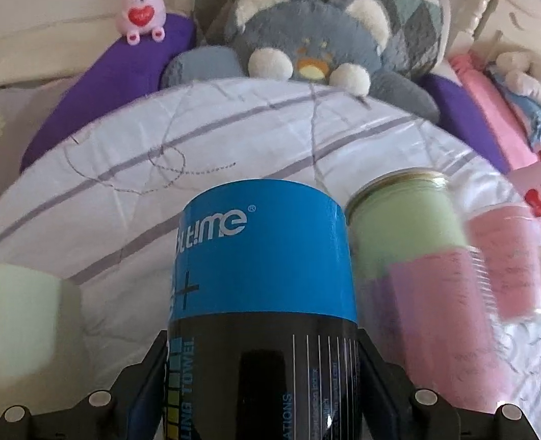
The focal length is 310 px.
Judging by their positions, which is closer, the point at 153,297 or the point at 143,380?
the point at 143,380

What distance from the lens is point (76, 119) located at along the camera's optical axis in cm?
42.0

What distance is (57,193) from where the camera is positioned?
0.18 meters

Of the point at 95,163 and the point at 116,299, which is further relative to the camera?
the point at 95,163

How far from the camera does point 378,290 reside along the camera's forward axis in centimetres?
13.5

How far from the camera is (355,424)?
0.07 metres

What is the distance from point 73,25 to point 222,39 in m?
0.72

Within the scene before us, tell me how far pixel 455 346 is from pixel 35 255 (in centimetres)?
22.4

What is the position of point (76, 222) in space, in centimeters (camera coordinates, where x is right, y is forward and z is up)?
(-11.9, 16.8, 0.1)

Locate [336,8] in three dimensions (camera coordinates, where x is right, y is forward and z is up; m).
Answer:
(0.154, 0.600, 0.494)

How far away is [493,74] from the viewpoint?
2.552ft

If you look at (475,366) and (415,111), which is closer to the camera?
(475,366)

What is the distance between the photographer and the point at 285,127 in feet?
0.78

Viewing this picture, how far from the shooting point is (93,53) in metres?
0.73

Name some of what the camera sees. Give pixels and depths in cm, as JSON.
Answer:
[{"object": "white quilt", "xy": [242, 133], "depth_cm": 22.6}]

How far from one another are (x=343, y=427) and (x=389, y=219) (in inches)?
3.78

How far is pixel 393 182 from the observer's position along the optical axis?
0.14m

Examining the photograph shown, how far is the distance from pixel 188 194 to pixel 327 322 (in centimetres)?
13.4
